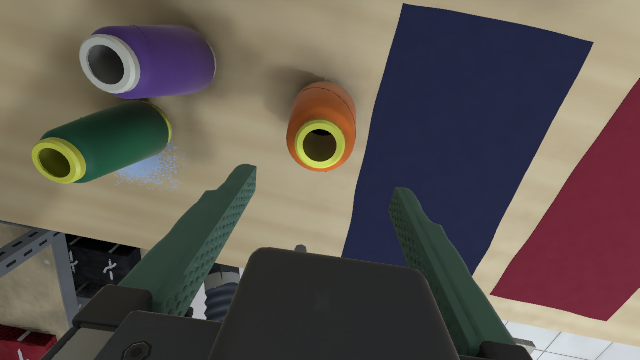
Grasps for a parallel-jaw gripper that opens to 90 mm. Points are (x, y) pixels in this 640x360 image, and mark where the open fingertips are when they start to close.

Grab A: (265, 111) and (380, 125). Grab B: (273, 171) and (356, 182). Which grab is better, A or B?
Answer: A

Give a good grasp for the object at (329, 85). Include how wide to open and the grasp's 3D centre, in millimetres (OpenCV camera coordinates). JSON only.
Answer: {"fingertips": [[277, 122], [366, 134]], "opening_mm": 72, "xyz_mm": [2, -41, 224]}

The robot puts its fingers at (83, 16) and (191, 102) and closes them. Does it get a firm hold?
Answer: Yes

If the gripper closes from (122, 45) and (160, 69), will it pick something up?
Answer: No

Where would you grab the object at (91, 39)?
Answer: [[131, 9], [158, 109]]

